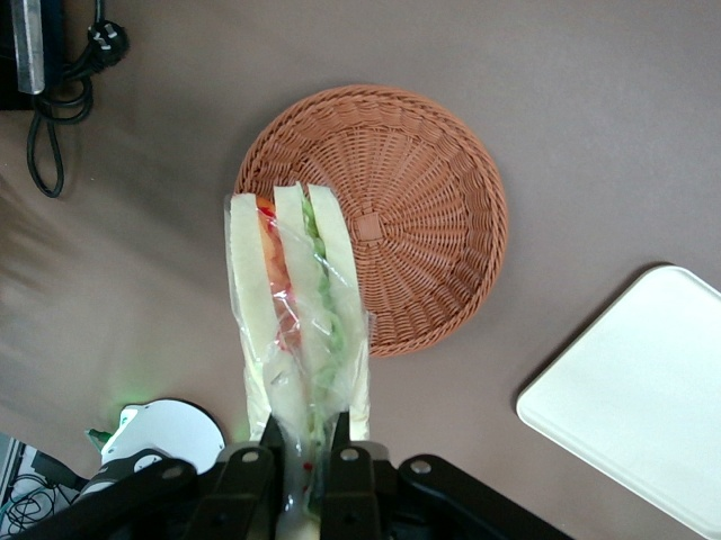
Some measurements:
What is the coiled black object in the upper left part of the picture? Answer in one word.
Cable
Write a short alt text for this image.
A robot gripper holds a wrapped item above a table with several objects on it.
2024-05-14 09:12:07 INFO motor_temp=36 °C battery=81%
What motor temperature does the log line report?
36 °C
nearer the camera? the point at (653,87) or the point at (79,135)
the point at (653,87)
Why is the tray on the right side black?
The tray on the right is actually white, not black.
